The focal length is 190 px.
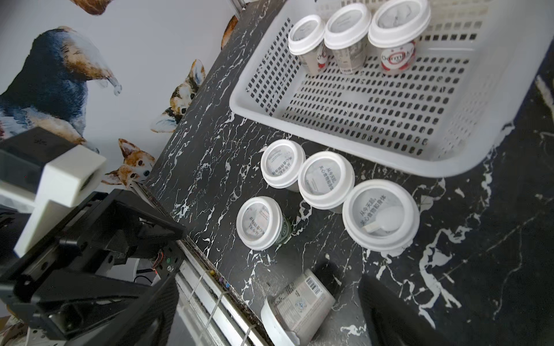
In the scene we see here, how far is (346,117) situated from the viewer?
0.341 meters

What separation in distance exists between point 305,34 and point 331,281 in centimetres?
39.6

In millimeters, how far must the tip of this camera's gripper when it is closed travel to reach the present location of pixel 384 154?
166

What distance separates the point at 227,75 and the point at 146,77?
0.861ft

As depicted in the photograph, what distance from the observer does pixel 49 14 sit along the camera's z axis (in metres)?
0.458

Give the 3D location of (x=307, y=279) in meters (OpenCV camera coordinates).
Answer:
(0.049, 0.122, 0.244)

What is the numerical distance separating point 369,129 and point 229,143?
0.312 meters

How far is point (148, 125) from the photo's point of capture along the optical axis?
667 millimetres

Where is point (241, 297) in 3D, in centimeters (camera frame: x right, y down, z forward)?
(-4.5, 19.3, 33.0)

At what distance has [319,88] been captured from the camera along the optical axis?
0.392 meters

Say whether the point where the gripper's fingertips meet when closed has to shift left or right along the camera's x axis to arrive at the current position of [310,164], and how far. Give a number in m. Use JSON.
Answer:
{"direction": "right", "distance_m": 0.056}

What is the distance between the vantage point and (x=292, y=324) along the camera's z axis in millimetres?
221

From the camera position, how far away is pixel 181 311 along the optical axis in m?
0.379

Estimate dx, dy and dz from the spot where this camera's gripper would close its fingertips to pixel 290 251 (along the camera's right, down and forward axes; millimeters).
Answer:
(36, 65, 219)

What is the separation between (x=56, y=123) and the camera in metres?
0.521

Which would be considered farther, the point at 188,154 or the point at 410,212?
the point at 188,154

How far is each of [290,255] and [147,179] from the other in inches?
21.41

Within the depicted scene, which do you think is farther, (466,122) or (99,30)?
(99,30)

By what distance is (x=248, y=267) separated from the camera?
0.343 m

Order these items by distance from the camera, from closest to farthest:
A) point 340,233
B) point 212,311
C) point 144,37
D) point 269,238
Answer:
point 269,238 < point 340,233 < point 212,311 < point 144,37

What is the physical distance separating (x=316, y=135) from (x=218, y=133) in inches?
13.86

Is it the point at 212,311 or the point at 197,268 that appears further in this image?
the point at 197,268

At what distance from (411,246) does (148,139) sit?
766 mm

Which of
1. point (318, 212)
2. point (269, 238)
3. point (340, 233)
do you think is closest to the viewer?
point (269, 238)

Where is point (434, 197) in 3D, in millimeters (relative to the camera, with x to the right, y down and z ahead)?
(211, 27, 245)

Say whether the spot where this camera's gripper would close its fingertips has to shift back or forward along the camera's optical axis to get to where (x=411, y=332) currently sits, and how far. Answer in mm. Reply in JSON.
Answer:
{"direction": "back", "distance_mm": 29}

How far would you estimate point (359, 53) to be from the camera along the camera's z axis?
32.7 cm
